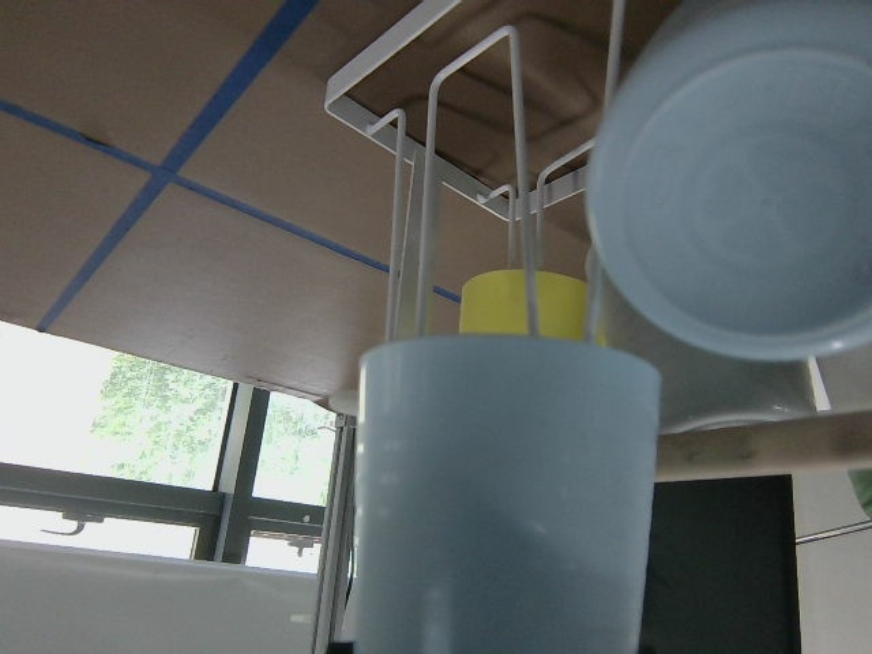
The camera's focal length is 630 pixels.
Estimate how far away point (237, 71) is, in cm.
28.6
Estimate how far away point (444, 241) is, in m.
0.416
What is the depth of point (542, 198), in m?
0.355
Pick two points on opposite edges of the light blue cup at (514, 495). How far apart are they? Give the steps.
Physical size ≈ 5.3 cm
Edge pixels: (358, 493), (650, 497)
Size in the image = √((650 - 358)² + (497 - 493)²) = 292 px
